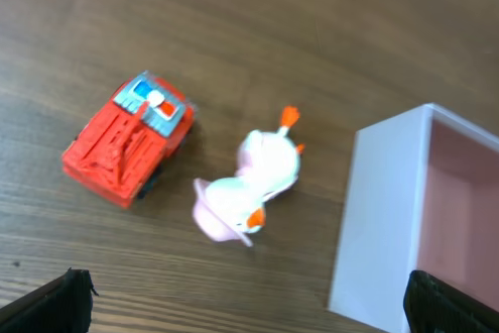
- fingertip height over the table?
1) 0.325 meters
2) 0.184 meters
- 2
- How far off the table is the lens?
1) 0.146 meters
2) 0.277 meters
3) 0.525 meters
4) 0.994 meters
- 2
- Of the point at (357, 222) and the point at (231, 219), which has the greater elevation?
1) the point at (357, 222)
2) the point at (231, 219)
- 2
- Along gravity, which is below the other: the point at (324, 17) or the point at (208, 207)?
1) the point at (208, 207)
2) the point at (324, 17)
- 2
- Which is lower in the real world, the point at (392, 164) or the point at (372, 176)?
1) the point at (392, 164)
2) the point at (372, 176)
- 2
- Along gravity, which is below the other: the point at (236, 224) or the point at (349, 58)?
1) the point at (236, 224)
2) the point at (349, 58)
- 2
